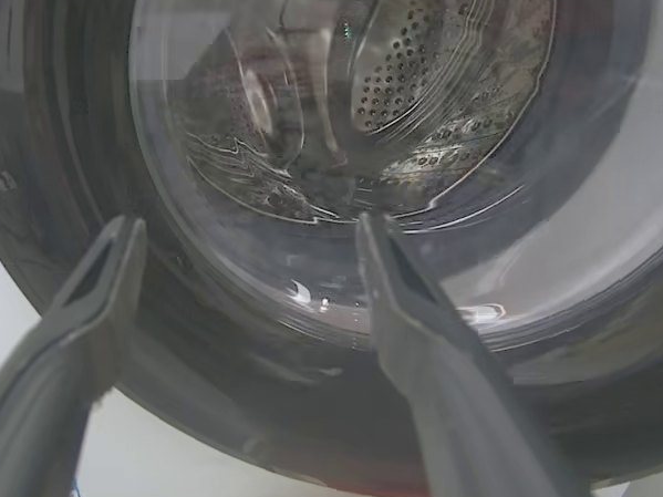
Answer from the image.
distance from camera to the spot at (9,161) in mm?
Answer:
~259 mm
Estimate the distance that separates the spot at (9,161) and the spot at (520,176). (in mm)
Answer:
~338 mm
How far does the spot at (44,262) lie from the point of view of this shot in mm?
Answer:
~294 mm
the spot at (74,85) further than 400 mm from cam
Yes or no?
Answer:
No
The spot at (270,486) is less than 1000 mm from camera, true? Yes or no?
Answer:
Yes
